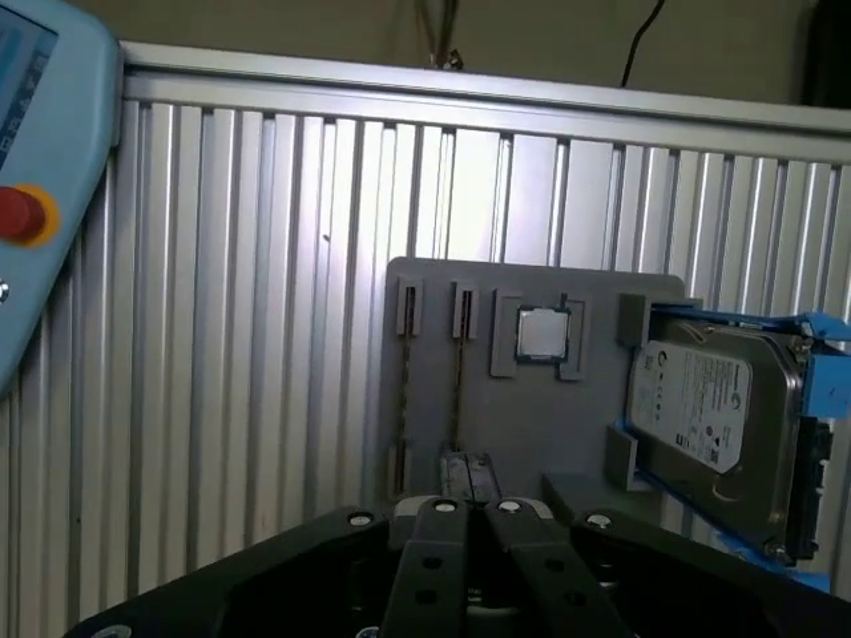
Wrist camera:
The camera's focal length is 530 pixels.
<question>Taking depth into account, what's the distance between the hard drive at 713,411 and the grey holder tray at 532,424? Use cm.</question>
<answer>12.3 centimetres.</answer>
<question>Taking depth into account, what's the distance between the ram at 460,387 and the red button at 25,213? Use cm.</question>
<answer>27.8 centimetres.</answer>
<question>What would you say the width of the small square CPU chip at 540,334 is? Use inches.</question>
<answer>1.3 inches.</answer>
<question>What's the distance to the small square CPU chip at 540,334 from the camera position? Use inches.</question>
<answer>13.7 inches.</answer>
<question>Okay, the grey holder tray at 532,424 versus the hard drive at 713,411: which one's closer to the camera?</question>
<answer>The hard drive.</answer>
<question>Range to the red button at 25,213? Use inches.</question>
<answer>11.5 inches.</answer>
